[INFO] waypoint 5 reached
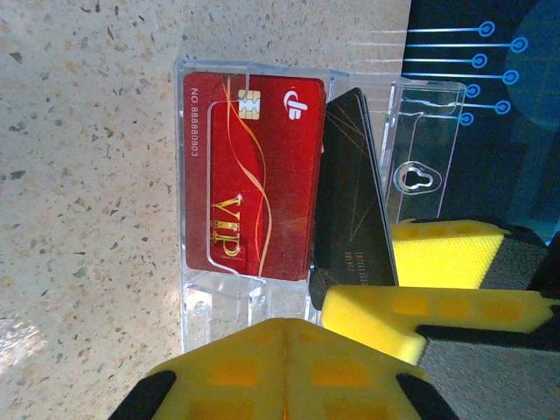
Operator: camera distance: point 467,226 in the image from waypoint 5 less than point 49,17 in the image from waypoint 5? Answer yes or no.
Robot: no
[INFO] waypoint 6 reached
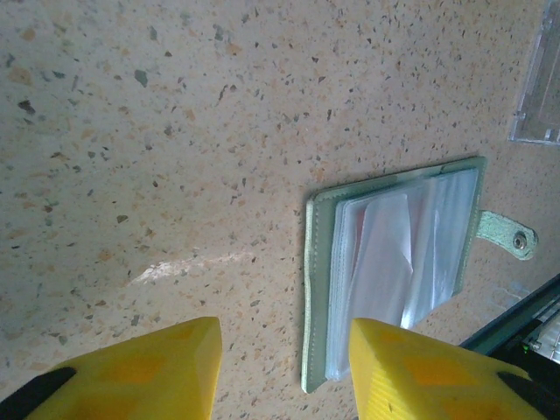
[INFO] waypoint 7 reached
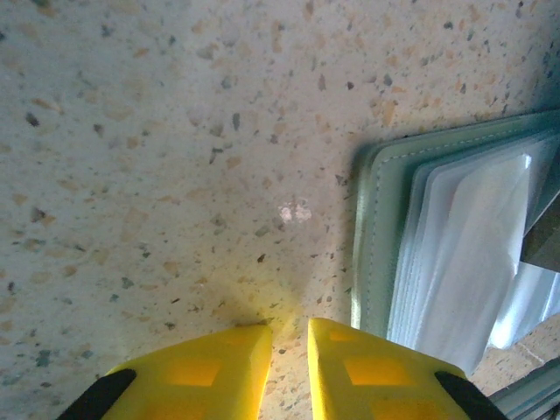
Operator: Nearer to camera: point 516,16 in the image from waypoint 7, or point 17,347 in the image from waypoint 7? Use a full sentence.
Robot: From the camera's viewpoint, the closer of point 516,16 in the image from waypoint 7 and point 17,347 in the image from waypoint 7 is point 17,347 in the image from waypoint 7.
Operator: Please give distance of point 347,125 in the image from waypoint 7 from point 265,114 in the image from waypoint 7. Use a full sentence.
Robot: Point 265,114 in the image from waypoint 7 lies at a distance from point 347,125 in the image from waypoint 7 of about 20 mm.
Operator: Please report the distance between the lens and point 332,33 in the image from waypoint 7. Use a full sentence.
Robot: The camera is separated from point 332,33 in the image from waypoint 7 by 64 mm.
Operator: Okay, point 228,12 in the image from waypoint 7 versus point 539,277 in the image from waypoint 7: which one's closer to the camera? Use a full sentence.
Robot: Weighing point 228,12 in the image from waypoint 7 against point 539,277 in the image from waypoint 7 for camera distance, the nearer is point 228,12 in the image from waypoint 7.
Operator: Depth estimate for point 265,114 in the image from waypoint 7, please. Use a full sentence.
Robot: The depth of point 265,114 in the image from waypoint 7 is 65 mm.
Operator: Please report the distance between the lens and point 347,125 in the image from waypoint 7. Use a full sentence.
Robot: Point 347,125 in the image from waypoint 7 has a depth from the camera of 74 mm.
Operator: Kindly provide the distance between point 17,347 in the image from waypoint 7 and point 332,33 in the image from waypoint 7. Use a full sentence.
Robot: Measured in 3D, the distance from point 17,347 in the image from waypoint 7 to point 332,33 in the image from waypoint 7 is 82 mm.
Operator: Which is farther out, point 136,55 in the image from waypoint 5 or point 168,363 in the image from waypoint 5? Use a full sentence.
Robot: Seen from the camera, of point 136,55 in the image from waypoint 5 and point 168,363 in the image from waypoint 5 the further one is point 136,55 in the image from waypoint 5.
